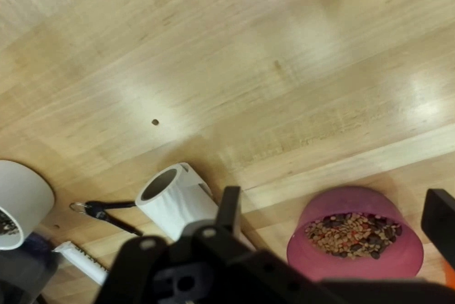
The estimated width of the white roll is 5 cm.
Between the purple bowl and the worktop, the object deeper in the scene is the purple bowl.
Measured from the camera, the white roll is 28 cm away.
